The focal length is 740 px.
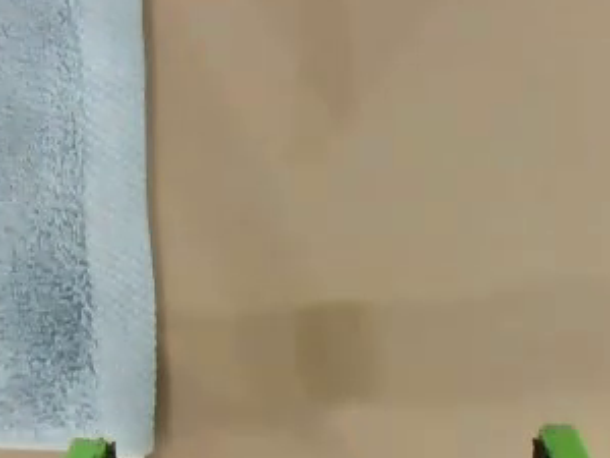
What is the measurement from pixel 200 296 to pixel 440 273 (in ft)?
0.226

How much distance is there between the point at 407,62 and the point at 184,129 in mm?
64

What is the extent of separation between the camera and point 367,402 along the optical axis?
21.5cm

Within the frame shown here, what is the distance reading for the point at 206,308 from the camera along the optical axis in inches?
8.11

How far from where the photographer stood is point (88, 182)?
7.75 inches

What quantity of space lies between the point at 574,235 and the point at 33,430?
0.173 m

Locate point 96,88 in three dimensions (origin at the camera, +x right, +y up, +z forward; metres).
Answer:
(-0.057, 0.038, 0.193)

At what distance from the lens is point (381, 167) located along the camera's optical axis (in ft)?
0.670

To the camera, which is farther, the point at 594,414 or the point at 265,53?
the point at 594,414

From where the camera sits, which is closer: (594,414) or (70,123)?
(70,123)

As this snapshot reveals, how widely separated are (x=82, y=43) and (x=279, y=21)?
0.054m

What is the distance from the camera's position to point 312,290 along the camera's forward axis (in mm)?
208

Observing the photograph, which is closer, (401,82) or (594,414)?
(401,82)

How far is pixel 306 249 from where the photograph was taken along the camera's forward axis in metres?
0.206

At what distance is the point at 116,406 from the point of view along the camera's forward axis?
0.208 m

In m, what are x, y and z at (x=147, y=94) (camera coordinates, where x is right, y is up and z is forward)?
(-0.043, 0.036, 0.195)

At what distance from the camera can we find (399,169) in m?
0.205

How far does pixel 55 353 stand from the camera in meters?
0.204

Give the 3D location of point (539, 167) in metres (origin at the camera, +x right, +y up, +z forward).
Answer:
(0.069, 0.018, 0.208)

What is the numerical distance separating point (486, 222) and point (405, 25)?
2.40 inches

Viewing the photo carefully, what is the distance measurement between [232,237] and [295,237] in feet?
0.057
